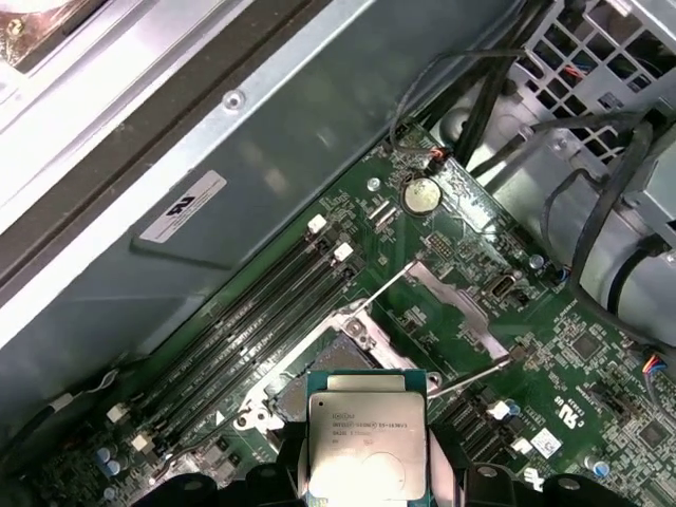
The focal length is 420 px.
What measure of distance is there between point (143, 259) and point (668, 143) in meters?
0.198

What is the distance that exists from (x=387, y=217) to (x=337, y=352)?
81mm

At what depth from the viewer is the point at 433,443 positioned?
136 mm

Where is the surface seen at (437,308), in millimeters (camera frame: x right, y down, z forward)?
(57, 28, 234)

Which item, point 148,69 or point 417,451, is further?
point 148,69

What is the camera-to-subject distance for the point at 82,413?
23.2cm

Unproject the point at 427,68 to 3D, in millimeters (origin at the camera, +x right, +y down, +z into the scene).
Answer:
(44, -93, 201)

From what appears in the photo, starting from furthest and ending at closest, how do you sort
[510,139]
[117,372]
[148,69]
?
[148,69]
[510,139]
[117,372]

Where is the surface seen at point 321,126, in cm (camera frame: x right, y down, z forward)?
(-0.6, -5.2, 16.3)

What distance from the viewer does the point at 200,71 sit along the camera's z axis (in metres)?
0.092

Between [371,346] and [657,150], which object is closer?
[657,150]

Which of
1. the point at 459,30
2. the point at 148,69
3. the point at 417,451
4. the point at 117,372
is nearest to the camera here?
the point at 417,451

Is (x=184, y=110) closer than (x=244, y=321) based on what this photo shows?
Yes

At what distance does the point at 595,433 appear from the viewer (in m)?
0.226

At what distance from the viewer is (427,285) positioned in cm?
23.5

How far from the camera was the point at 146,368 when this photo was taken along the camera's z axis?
23.8 centimetres

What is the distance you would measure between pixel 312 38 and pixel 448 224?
0.534ft

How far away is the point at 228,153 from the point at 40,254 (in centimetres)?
5.6

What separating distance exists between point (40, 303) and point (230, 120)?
0.058 m

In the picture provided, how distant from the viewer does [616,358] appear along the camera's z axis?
0.228 m

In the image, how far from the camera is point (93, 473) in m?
0.235

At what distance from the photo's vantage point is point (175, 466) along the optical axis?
233mm

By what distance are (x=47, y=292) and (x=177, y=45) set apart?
0.245 metres
